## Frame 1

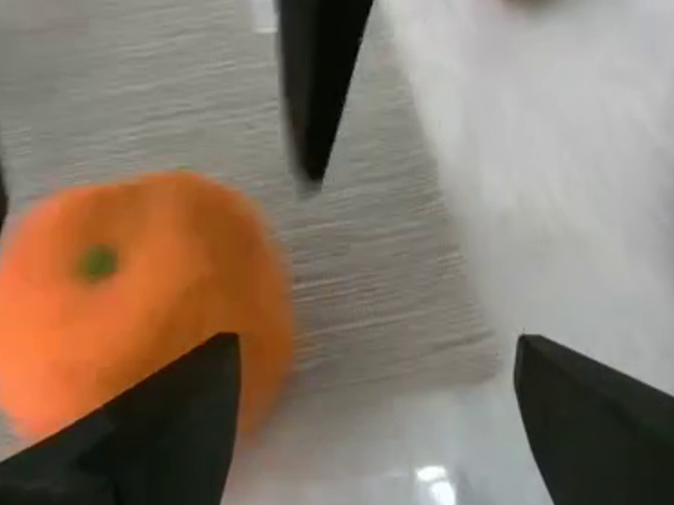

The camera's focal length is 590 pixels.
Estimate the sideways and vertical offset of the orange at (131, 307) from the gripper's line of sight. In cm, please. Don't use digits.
Five centimetres to the left and zero centimetres up.
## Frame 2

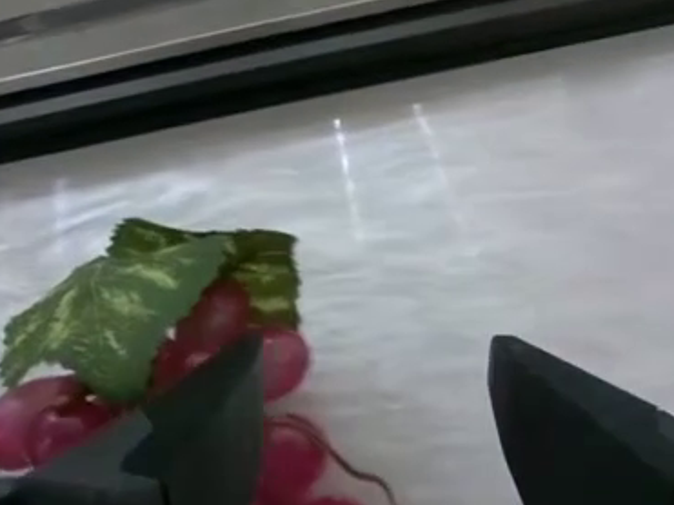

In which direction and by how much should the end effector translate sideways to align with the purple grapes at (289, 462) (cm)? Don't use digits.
Two centimetres to the left.
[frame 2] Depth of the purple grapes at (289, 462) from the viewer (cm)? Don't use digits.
Twelve centimetres.
